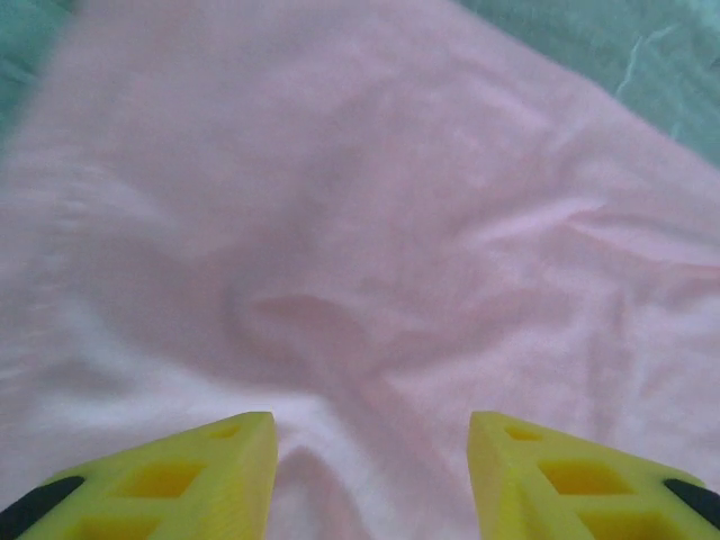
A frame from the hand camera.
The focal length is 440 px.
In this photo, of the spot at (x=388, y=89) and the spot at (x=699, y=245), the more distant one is the spot at (x=699, y=245).
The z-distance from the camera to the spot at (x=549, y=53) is 15.9 cm.
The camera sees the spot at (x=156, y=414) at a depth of 11.7 cm.
